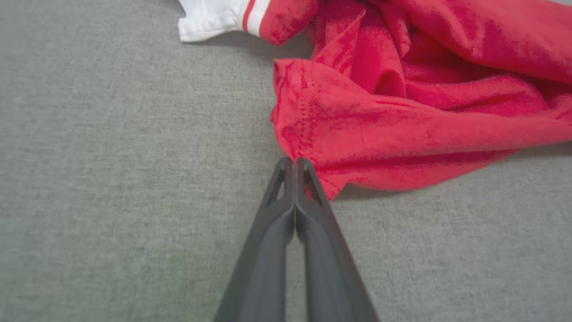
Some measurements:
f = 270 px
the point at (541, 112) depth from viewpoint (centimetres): 15.5
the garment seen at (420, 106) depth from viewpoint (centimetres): 12.1
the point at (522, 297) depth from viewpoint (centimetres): 11.9
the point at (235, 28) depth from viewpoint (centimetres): 15.8
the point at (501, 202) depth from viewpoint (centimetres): 13.8
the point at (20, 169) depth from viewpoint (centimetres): 12.2
